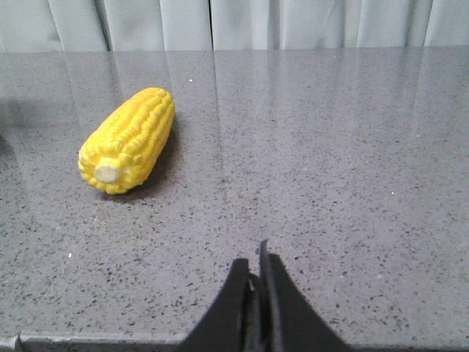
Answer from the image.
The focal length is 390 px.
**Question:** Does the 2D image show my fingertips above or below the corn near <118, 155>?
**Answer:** below

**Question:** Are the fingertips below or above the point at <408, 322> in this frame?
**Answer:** above

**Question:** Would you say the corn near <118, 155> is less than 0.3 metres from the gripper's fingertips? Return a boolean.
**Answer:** true

